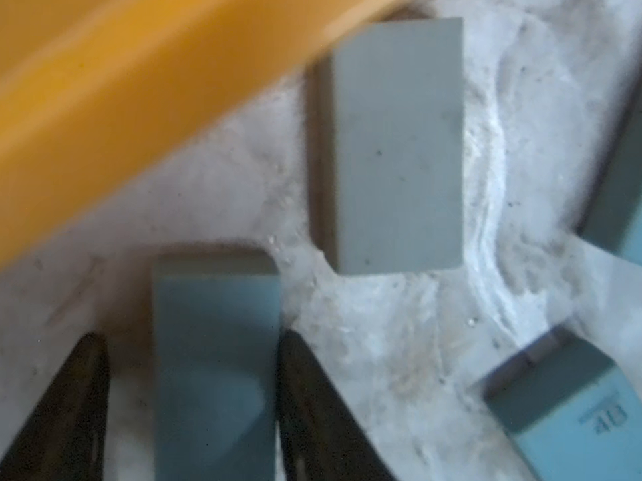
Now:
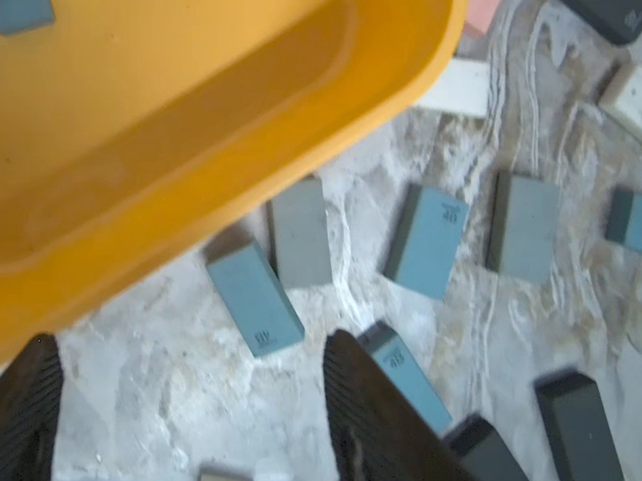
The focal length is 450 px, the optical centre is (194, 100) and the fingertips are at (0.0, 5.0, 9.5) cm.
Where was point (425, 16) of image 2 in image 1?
out of view
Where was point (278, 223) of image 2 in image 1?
[344, 126]
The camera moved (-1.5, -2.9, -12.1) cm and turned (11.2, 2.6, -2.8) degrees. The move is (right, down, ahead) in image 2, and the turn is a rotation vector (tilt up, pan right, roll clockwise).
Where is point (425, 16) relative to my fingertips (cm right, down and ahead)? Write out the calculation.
In image 1: out of view, so can't triangulate
Depth by eye ≈ 16.6 cm
Right of the camera ≈ 8.5 cm
Down from the camera ≈ -2.9 cm
From the fingertips = (right, down, depth) − fingertips = (8.5, -2.9, 16.6) − (0.0, 5.0, 9.5) = (8.5, -7.9, 7.1) cm
Would the fingertips close on that exact spot? no
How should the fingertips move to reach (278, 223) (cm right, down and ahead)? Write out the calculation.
In image 1: (344, 126)
Lens distortion: small
Corrected for the turn = (344, 126) rotated by (-11.2, -2.6, 2.8) degrees = (322, 222)
Parallax in x = 322 − 278 = 44 px
Pixels from centre = 322 − 194 = 128 px
Depth = (focal length × move right − pixels from centre × move ahead) ÷ parallax = (450 × (-1.5) − 128 × (-12.1)) ÷ 44 = (-675 − (-1548.8)) ÷ 44 = 873.8 ÷ 44 = 19.9 cm
Right of the camera ≈ 3.7 cm
Down from the camera ≈ 5.1 cm
From the fingertips = (right, down, depth) − fingertips = (3.7, 5.1, 19.9) − (0.0, 5.0, 9.5) = (3.7, 0.1, 10.4) cm
Would the fingertips close on that exact spot? no
